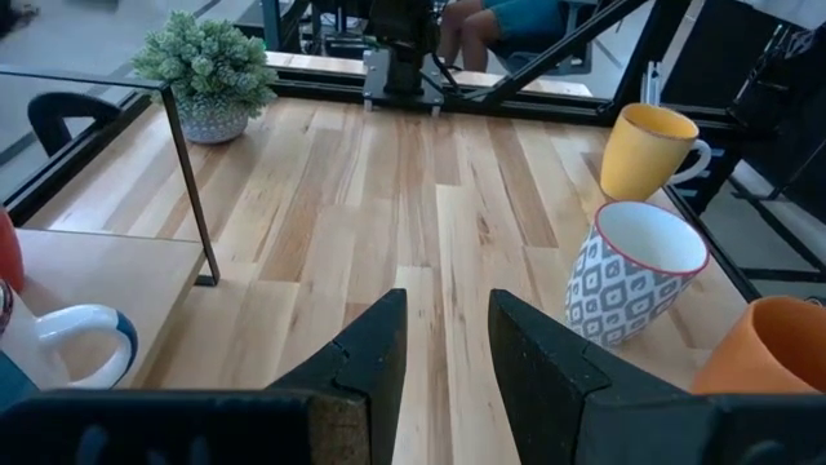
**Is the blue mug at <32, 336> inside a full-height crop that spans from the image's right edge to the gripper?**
no

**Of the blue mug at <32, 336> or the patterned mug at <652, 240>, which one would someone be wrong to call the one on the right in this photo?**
the blue mug

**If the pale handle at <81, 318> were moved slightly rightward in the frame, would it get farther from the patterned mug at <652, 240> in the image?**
no

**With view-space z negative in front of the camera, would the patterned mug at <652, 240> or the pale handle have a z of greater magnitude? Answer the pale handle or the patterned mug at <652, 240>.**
the patterned mug

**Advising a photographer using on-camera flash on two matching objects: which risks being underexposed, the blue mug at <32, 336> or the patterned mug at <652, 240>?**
the patterned mug

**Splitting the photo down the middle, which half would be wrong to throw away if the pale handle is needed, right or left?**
left

